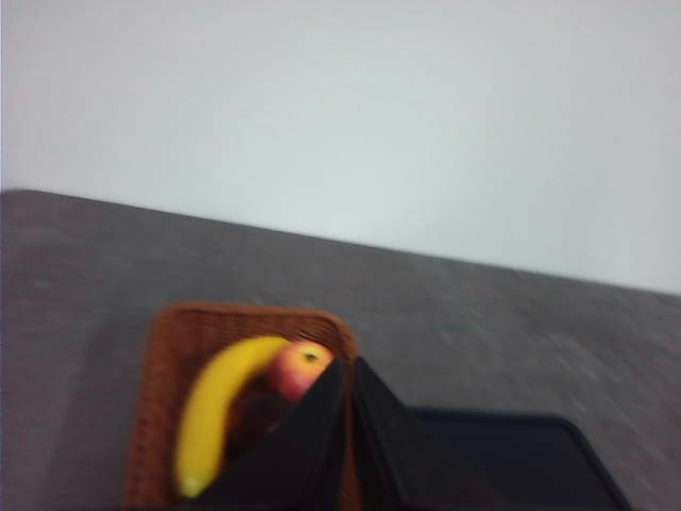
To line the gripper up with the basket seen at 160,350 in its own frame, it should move 0.163 m to the left and 0.152 m down.
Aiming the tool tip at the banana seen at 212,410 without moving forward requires 0.111 m to the left and 0.184 m down.
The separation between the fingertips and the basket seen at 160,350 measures 0.340 m.
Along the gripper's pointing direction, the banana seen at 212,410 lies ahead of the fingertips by 0.219 m.
